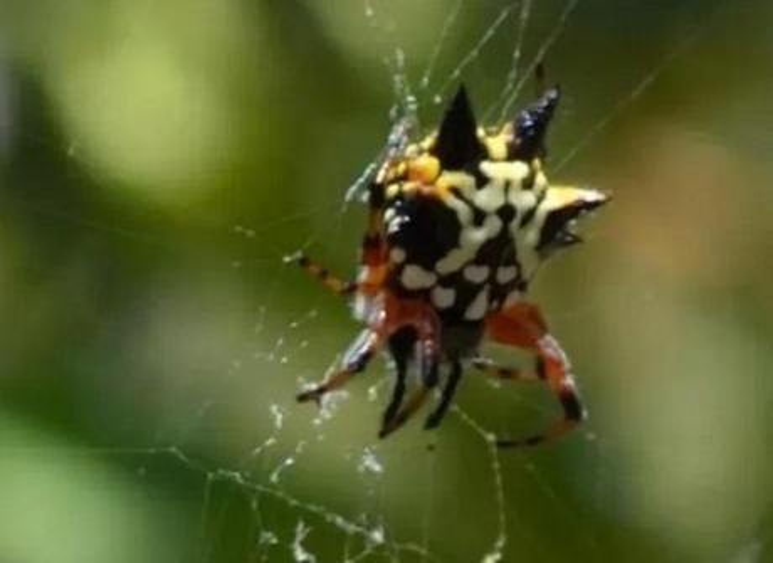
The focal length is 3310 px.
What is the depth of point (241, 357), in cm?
11.8
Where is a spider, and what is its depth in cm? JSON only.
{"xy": [461, 261], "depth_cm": 9.6}
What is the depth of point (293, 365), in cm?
11.7
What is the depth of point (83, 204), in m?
0.114
